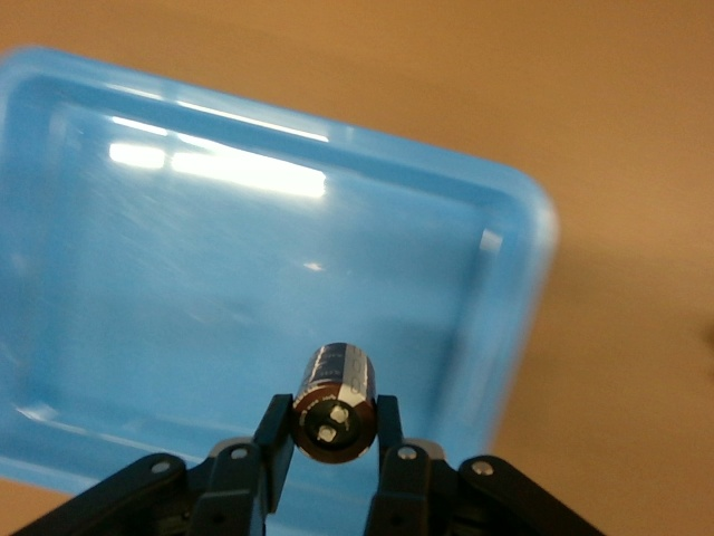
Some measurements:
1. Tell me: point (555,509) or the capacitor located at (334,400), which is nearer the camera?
point (555,509)
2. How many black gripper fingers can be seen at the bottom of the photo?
There are two black gripper fingers.
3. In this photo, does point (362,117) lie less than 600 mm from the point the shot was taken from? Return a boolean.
True
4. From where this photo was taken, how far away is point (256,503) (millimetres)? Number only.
92
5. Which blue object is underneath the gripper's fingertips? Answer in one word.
Tray
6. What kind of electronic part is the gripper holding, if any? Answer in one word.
Capacitor
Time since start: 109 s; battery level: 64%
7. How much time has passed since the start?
109 seconds have passed since the start.
